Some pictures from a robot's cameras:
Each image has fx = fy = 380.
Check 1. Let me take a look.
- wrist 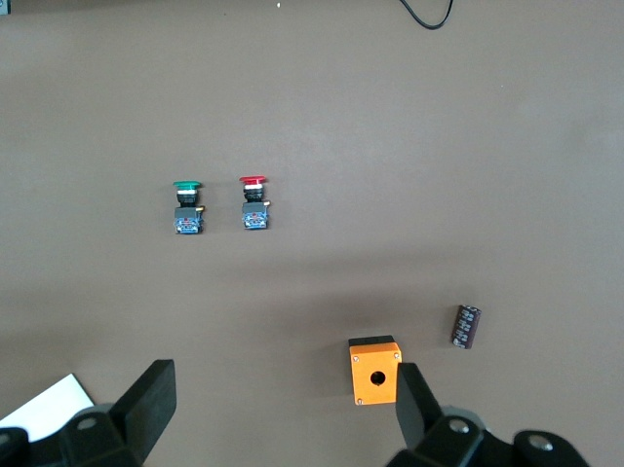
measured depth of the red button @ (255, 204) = 56 cm.
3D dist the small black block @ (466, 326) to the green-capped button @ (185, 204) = 47 cm.
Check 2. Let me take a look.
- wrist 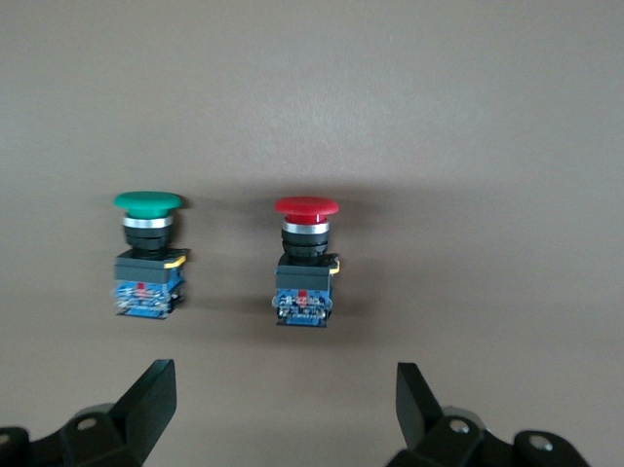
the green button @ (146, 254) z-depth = 24 cm.
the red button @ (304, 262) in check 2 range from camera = 23 cm.
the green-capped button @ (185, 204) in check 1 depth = 56 cm.
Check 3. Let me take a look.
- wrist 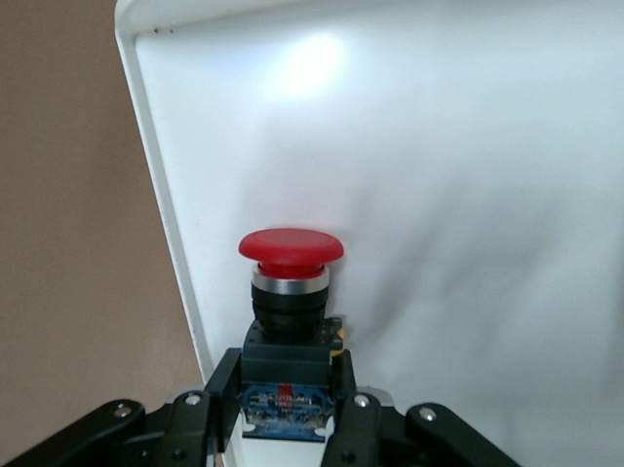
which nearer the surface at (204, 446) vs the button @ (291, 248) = The surface at (204, 446).
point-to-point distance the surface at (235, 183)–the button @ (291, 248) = 4 cm.
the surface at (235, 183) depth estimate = 16 cm.
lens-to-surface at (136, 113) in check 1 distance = 57 cm.
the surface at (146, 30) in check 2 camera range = 23 cm.
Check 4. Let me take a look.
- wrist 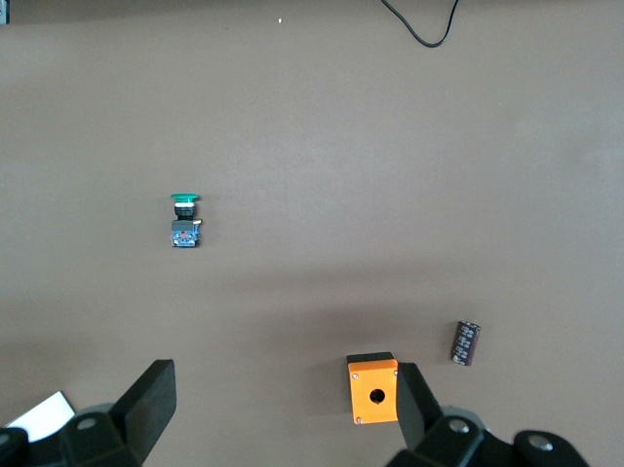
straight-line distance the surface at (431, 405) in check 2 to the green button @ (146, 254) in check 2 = 19 cm.
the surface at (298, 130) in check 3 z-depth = 15 cm.
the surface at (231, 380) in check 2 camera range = 28 cm.
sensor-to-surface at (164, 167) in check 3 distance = 16 cm.
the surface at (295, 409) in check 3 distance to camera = 14 cm.
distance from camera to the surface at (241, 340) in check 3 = 18 cm.
